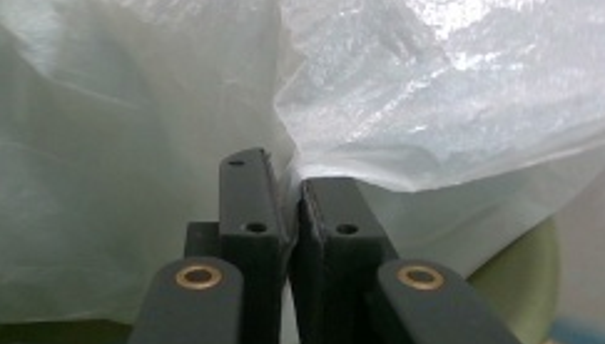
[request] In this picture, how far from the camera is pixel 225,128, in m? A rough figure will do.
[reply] I'd say 0.14 metres.
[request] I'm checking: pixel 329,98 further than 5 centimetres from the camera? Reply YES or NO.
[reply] YES
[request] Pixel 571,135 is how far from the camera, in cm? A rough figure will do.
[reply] 13 centimetres, roughly.
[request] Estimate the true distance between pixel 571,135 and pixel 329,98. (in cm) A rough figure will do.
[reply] Just about 5 centimetres.
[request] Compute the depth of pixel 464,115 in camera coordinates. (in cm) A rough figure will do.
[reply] Roughly 12 centimetres.
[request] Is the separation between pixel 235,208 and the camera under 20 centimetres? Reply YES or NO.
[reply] YES
